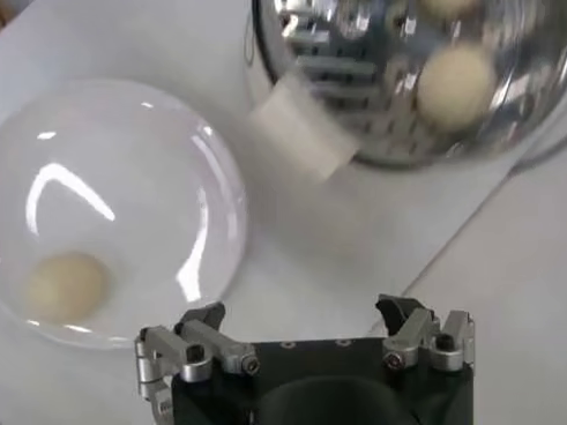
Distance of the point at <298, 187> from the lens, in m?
approx. 0.520 meters
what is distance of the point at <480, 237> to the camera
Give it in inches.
approx. 23.0 inches
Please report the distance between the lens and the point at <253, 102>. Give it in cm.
approx. 49.7 centimeters
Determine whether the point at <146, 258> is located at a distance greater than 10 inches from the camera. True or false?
true
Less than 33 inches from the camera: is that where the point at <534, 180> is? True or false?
true
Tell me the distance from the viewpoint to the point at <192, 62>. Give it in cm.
approx. 47.7 centimeters
